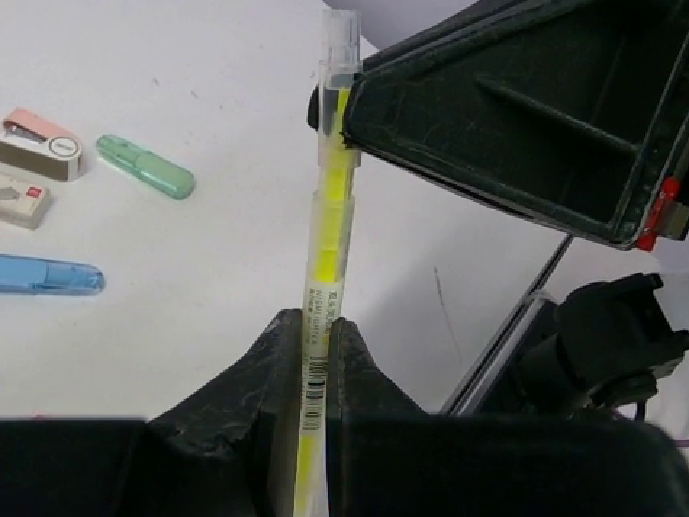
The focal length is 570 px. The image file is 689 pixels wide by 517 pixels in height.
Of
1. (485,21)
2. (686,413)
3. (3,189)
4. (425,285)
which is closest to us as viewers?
(485,21)

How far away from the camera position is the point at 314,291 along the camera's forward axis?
141 millimetres

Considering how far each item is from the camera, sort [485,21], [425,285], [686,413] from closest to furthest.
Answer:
1. [485,21]
2. [425,285]
3. [686,413]

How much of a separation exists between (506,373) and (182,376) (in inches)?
11.03

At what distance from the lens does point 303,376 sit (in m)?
0.127

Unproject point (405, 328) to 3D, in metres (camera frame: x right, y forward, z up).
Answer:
(0.054, 0.504, -0.062)

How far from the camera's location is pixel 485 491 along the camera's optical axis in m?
0.032

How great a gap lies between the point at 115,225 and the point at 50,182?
0.061m

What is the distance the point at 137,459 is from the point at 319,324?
0.106 m

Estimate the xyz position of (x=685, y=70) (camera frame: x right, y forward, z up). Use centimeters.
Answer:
(8.5, 14.2, 4.7)

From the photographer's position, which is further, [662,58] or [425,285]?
[425,285]

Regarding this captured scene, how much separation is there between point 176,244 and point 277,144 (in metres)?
0.161

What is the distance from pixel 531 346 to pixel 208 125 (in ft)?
1.210

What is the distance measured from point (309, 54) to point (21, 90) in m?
0.310

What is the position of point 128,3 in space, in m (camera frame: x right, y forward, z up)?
(-0.224, 0.587, 0.263)

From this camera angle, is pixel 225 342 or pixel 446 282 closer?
pixel 225 342

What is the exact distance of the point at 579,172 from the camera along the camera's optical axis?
5.85 inches

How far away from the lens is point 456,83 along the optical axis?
129 mm

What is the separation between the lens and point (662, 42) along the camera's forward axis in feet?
0.466

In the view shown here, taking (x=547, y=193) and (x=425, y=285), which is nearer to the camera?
(x=547, y=193)

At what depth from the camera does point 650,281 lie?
409mm

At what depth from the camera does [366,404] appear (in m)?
0.087

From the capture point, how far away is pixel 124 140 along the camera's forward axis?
48.0cm
